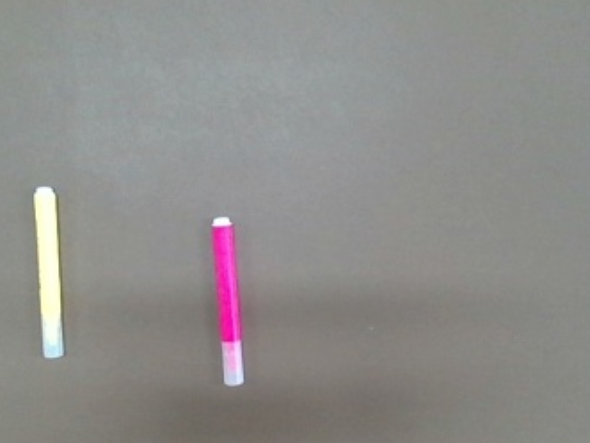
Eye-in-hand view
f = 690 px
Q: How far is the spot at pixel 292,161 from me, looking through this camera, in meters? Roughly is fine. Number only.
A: 0.54
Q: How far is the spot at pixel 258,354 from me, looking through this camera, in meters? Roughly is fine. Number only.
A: 0.55
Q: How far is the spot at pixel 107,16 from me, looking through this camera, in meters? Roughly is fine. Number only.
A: 0.52
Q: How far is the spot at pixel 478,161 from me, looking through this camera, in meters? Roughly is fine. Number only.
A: 0.55
